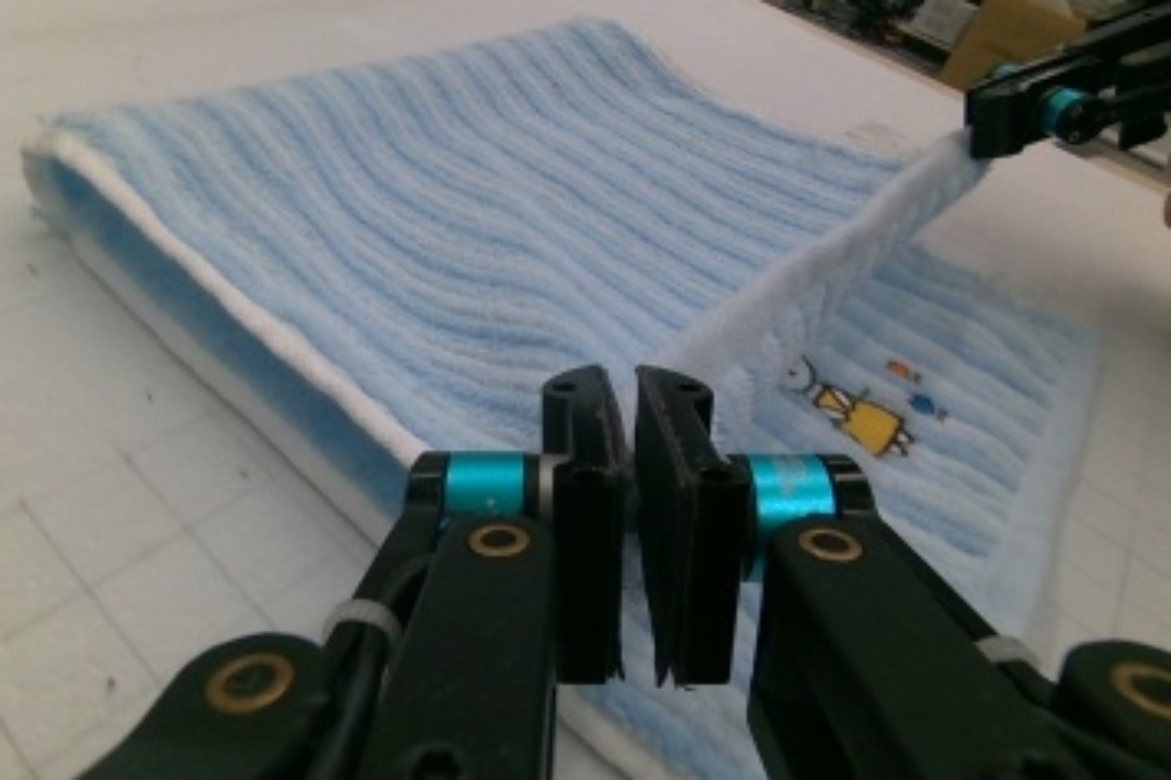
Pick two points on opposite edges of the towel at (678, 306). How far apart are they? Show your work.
True size: about 35.3 cm
Endpoints: (45, 216), (1094, 366)
Apparent size = sqrt((1094 - 45)^2 + (366 - 216)^2) = 1060 px
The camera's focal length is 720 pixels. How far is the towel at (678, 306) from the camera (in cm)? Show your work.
Depth = focal length * true size / apparent size = 720 * 35.3 / 1060 = 24.0 cm
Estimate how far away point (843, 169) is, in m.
0.305
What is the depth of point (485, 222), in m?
0.231
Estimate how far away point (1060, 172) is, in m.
0.419
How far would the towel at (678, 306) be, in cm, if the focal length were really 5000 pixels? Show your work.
Depth = focal length * true size / apparent size = 5000 * 35.3 / 1060 = 166.5 cm
